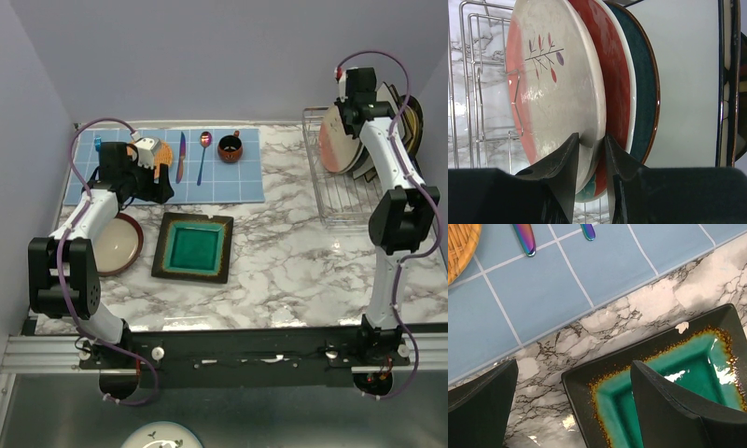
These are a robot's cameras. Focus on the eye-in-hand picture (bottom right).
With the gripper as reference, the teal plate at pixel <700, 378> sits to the right.
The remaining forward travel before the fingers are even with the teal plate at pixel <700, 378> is 0.06 metres.
